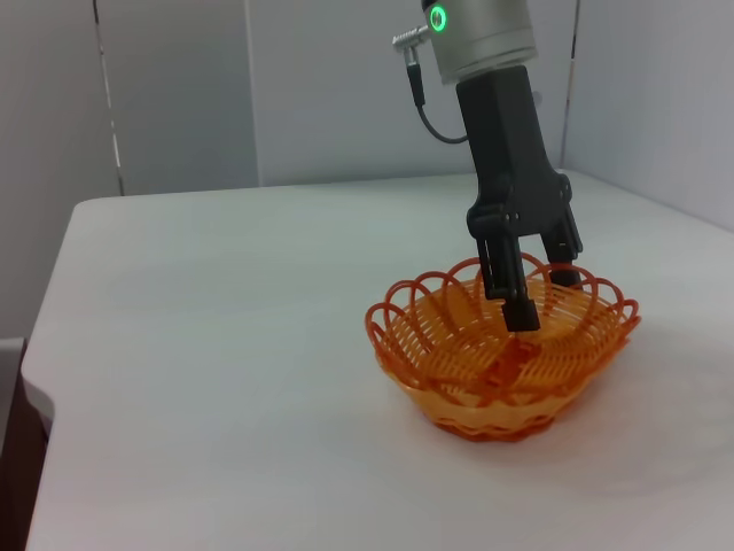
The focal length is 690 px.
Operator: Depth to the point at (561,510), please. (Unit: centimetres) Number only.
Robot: 29.3
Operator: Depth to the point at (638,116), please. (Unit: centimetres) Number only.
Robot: 77.8
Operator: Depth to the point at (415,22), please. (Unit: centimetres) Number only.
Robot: 81.9
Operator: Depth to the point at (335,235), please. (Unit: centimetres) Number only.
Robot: 64.9
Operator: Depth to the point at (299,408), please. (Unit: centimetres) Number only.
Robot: 36.7
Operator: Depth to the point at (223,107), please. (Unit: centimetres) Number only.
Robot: 107.2
